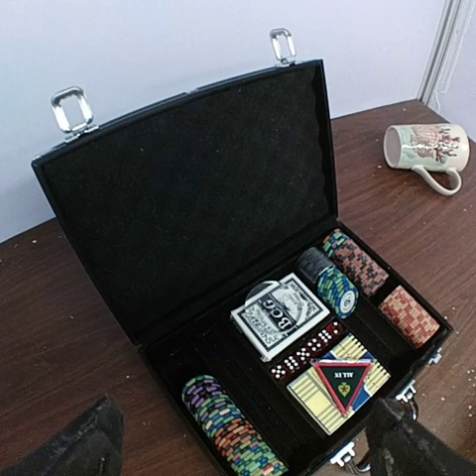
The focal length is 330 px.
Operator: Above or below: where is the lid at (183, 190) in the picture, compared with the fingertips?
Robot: Above.
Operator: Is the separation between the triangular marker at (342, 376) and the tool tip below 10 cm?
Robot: No.
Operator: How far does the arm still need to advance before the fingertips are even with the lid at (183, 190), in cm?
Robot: 22.8 cm.
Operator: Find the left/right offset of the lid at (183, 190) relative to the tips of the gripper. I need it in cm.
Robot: Left 5.6 cm.
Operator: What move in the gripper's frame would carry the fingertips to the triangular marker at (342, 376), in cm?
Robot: Right 9.8 cm, down 15.6 cm, forward 16.4 cm.
